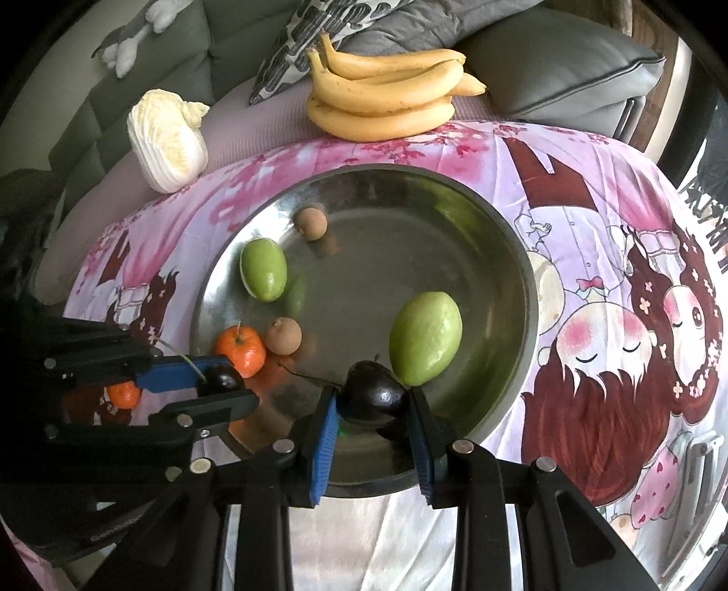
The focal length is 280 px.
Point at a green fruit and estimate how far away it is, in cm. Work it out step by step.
Location: (426, 333)
Edge pixels: (425, 292), (425, 381)
Size in the image = 381 − 292 = 89 px
Real size ≈ 4.9 cm
Depth = focal length × real size ÷ size in the image = 280 × 4.9 ÷ 89 = 15.4 cm
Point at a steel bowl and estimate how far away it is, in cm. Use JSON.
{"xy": [408, 230], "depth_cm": 21.3}
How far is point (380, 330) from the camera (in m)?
0.187
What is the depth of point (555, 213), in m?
0.193
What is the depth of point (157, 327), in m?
0.236
